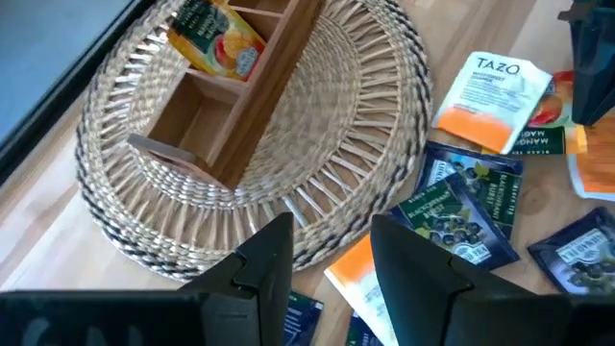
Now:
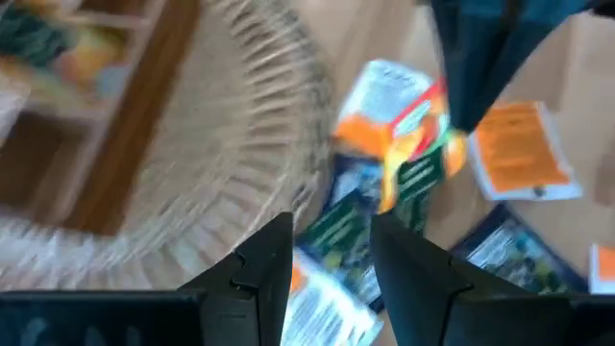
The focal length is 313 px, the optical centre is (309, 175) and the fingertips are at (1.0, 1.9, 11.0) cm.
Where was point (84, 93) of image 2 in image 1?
[226, 69]
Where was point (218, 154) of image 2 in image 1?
[327, 130]
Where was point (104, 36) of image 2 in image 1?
[245, 26]
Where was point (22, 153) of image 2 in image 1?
[182, 104]
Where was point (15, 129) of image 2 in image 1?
[180, 86]
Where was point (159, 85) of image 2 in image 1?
[284, 68]
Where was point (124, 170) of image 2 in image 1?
[253, 132]
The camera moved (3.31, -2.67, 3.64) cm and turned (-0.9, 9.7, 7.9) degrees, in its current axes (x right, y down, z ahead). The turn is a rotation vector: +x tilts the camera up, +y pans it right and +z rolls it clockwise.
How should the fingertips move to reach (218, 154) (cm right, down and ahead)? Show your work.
Same point in image 1: (327, 130)
Lens distortion: small
Corrected for the turn = (327, 130) rotated by (0.9, -9.7, -7.9) degrees = (267, 126)
Parallax in x = 267 - 218 = 49 px
Pixels from centre = 267 - 309 = -42 px
Depth = (focal length * move right - pixels from centre * move ahead) / parallax = (313 * 3.31 - (-42) * 3.64) / 49 = (1036.03 - (-152.88)) / 49 = 1188.91 / 49 = 24.3 cm
Right of the camera = (x - centre x) * depth / focal length = (218 - 309) * 24.3 / 313 = -7.1 cm
Down from the camera = (y - centre y) * depth / focal length = (154 - 175) * 24.3 / 313 = -1.6 cm
Offset = (right, down, depth) - fingertips = (-7.1, -1.6, 24.3) - (1.0, 1.9, 11.0) = (-8.1, -3.5, 13.3) cm
Between the fingers? no
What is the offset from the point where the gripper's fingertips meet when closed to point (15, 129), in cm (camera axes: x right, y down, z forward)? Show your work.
Same point in image 1: (180, 86)
Lens distortion: small
Corrected for the turn = (180, 86) rotated by (0.9, -9.7, -7.9) degrees = (99, 96)
Parallax in x = 99 - 15 = 84 px
Pixels from centre = 99 - 309 = -210 px
Depth = (focal length * move right - pixels from centre * move ahead) / parallax = (313 * 3.31 - (-210) * 3.64) / 84 = (1036.03 - (-764.4)) / 84 = 1800.43 / 84 = 21.4 cm
Right of the camera ≈ -20.4 cm
Down from the camera ≈ -3.2 cm
Offset = (right, down, depth) - fingertips = (-20.4, -3.2, 21.4) - (1.0, 1.9, 11.0) = (-21.4, -5.1, 10.4) cm
Between the fingers? no
